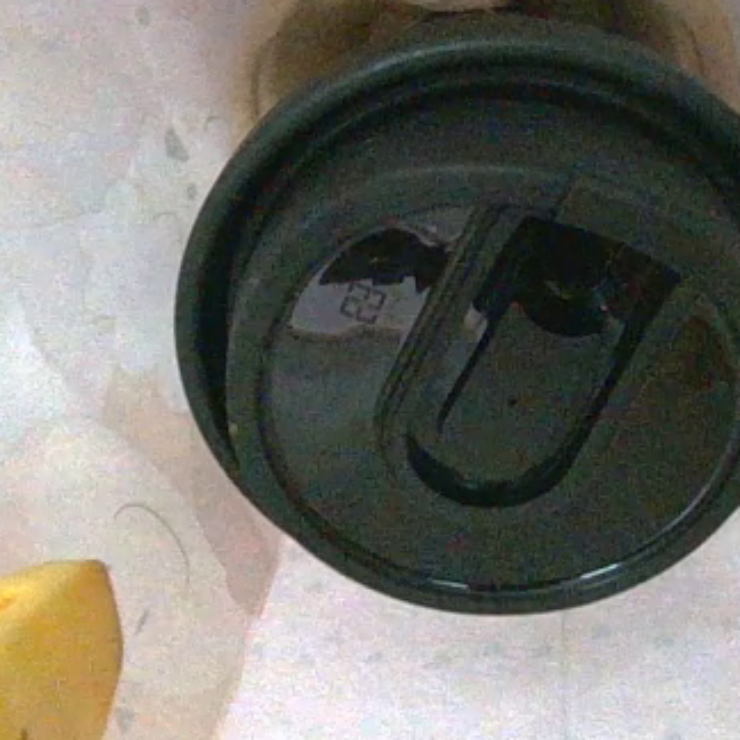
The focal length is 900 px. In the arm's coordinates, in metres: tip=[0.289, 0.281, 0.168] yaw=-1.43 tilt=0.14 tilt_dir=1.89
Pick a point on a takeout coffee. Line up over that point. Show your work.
Takeout coffee: at (503, 311)
Spot straight below the gripper: (482, 447)
Error right in the picture: about 0.002 m
Error up in the picture: about 0.022 m
Picture right, in the arm's axes = (cos(yaw), sin(yaw)) = (cos(-1.43), sin(-1.43)) = (0.140, -0.990)
Picture up, in the arm's axes = (-sin(yaw), cos(yaw)) = (0.990, 0.140)
Move = error right * picture right + error up * picture up = 0.002 * (0.140, -0.990) + 0.022 * (0.990, 0.140) = (0.022, 0.001) m
Target = tip + move = (0.289, 0.281) + (0.022, 0.001) = (0.311, 0.282) m
Length of the move = sqrt(0.022^2 + 0.001^2) = 0.022 m
Lined up already (within 0.02 m)? 0.022 >= 0.02, so no
